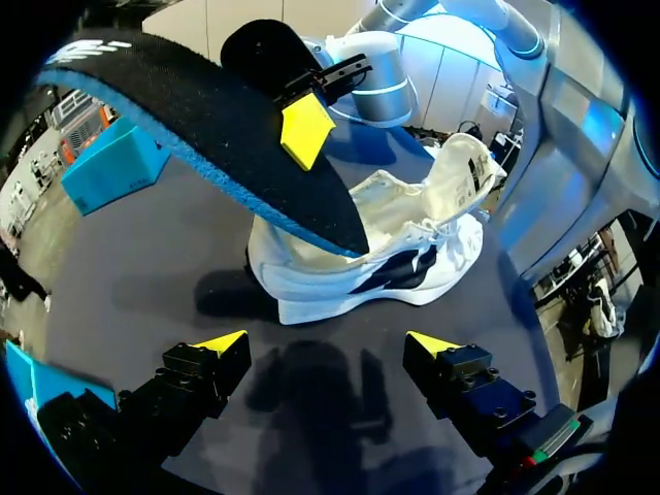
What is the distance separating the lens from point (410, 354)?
10.7 centimetres

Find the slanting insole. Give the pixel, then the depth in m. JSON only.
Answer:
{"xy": [205, 125], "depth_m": 0.042}

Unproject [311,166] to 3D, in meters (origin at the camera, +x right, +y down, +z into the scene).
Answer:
(-0.008, -0.044, 0.105)

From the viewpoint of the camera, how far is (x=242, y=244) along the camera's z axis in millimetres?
271

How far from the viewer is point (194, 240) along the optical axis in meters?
0.270

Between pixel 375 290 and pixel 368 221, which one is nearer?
pixel 375 290

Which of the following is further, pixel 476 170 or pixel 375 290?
pixel 375 290

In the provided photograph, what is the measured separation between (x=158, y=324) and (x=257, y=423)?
0.165 metres

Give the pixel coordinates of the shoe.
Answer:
[381,249]

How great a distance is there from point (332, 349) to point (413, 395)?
10.1 centimetres

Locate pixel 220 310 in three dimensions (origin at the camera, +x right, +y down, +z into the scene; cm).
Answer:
(-12.2, 6.6, 21.9)

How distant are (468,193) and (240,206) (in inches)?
11.87

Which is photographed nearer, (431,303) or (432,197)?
(432,197)

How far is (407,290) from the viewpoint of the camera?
0.220m

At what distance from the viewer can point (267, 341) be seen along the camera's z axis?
20.5 centimetres

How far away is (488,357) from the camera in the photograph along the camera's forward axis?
0.066 m

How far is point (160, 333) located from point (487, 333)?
411 millimetres

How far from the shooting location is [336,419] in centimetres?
16.4

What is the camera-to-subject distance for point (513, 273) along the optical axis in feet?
0.882
